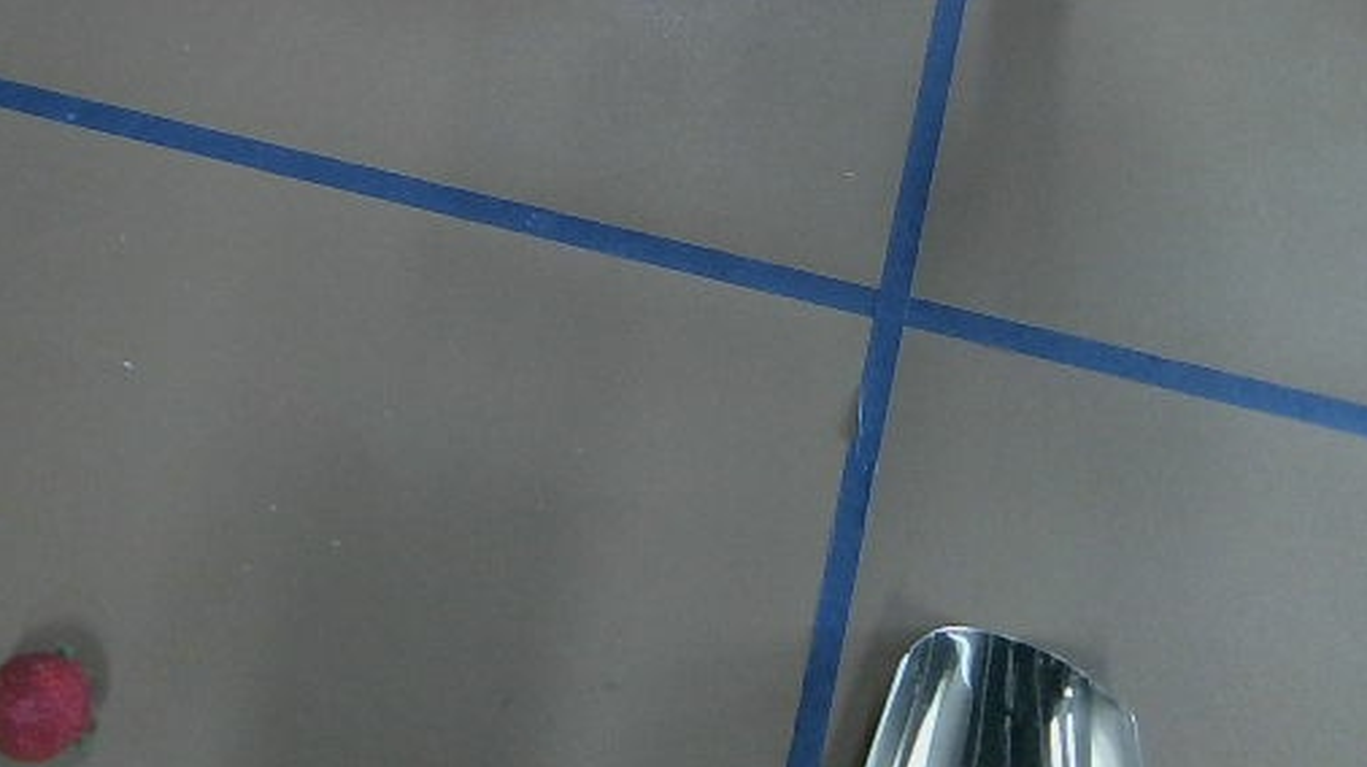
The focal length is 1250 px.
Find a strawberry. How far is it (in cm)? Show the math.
Location: (36, 703)
Opposite edges: (32, 655), (40, 760)
Apparent size = √((40 - 32)² + (760 - 655)²) = 105 px
True size ≈ 3.0 cm
Distance = focal length × true size / apparent size = 1250 × 3.0 / 105 = 35.7 cm
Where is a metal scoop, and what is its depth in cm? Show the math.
Location: (1003, 757)
Opposite edges: (873, 742), (1136, 742)
Apparent size = 1136 - 873 = 263 px
True size ≈ 7.9 cm
Distance = focal length × true size / apparent size = 1250 × 7.9 / 263 = 37.5 cm
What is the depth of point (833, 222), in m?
0.424
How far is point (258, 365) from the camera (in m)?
0.413
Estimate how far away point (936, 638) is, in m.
0.385
